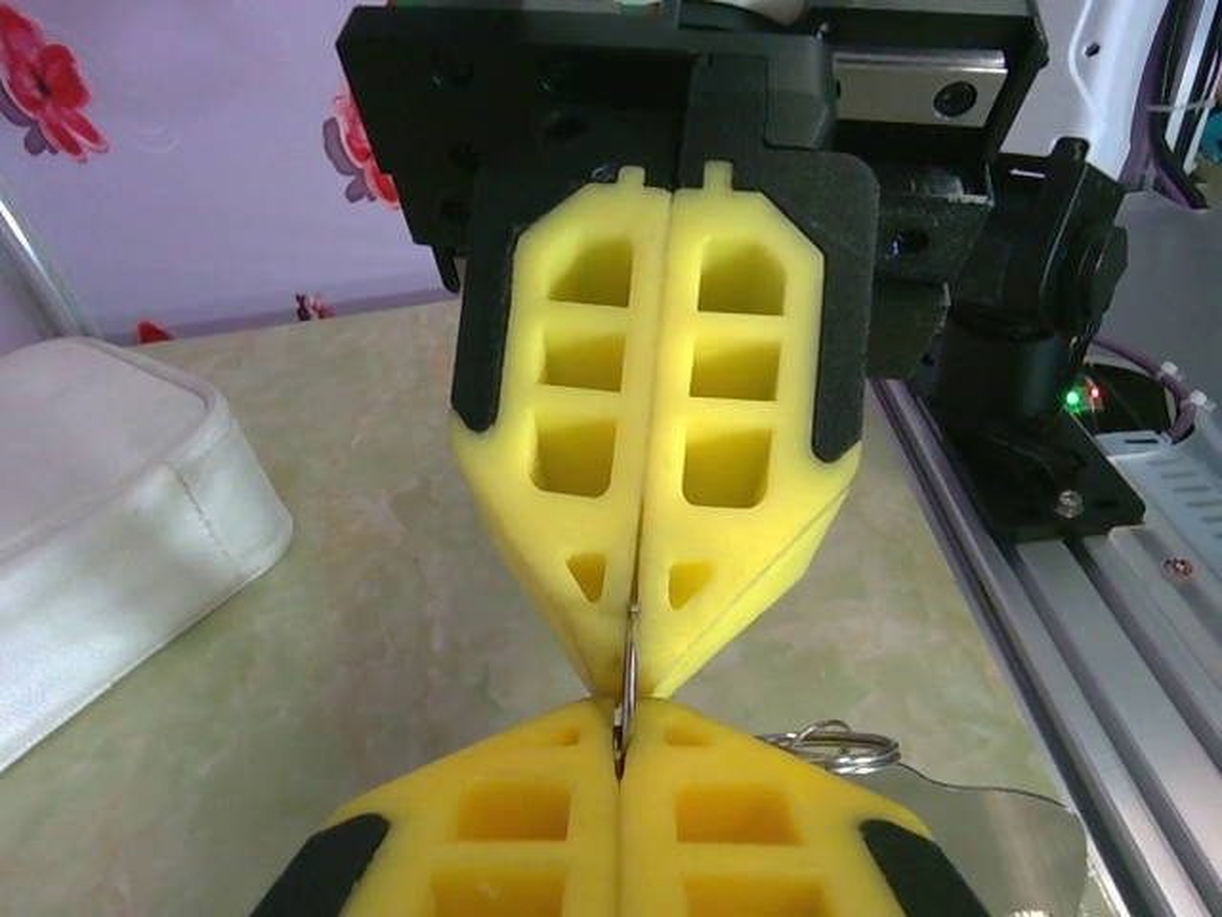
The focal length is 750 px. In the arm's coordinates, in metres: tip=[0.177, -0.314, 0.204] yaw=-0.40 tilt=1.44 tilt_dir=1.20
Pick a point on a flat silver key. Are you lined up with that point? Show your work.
Flat silver key: pixel (993, 828)
Where the gripper would land if lowered straight down: (619, 692)
Gap right in the picture ≈ 0.095 m
Gap up in the picture ≈ 0.071 m (measured in the arm's xy plane; from this camera angle, the point appears below the landing spot)
Picture right, in the arm's axes = (cos(yaw), sin(yaw)) = (cos(-0.40), sin(-0.40)) = (0.921, -0.389)
Picture up, in the arm's axes = (-sin(yaw), cos(yaw)) = (0.389, 0.921)
Move = gap right * picture right + gap up * picture up = 0.095 * (0.921, -0.389) + 0.071 * (0.389, 0.921) = (0.115, 0.028) m
New position = tip + move = (0.177, -0.314) + (0.115, 0.028) = (0.292, -0.286) m
Distance to move = sqrt(0.115^2 + 0.028^2) = 0.118 m
Lined up (within 0.02 m)? 0.118 >= 0.02, so no
